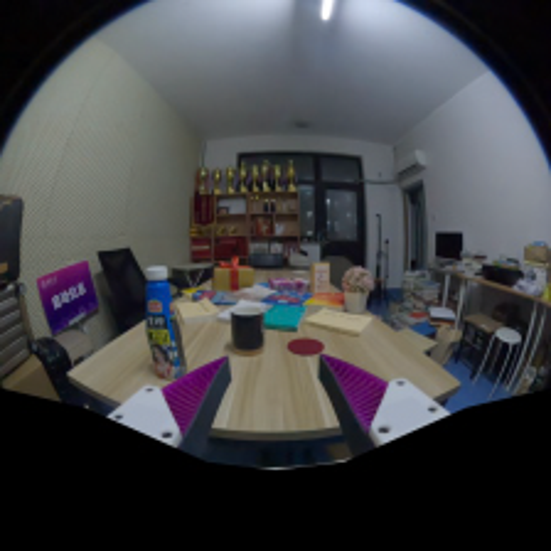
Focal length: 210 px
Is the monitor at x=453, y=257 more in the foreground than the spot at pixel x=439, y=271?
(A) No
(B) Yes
(B)
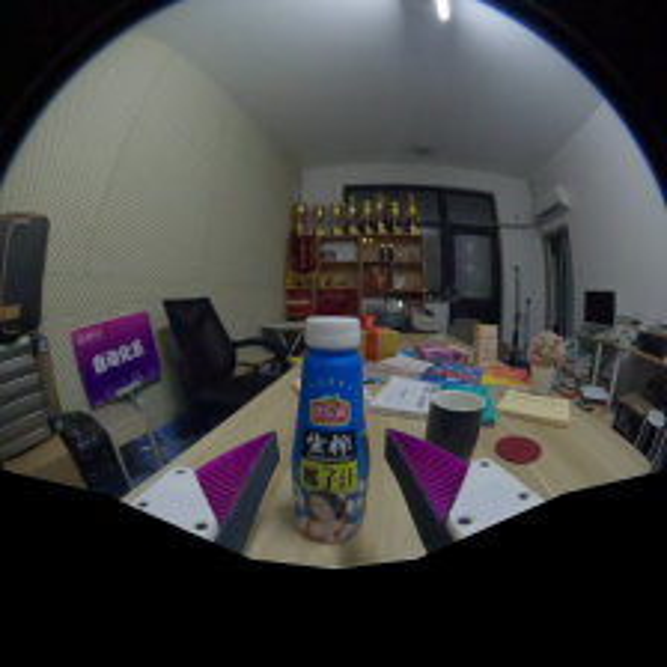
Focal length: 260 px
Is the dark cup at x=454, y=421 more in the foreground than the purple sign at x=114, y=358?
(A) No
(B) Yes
(B)
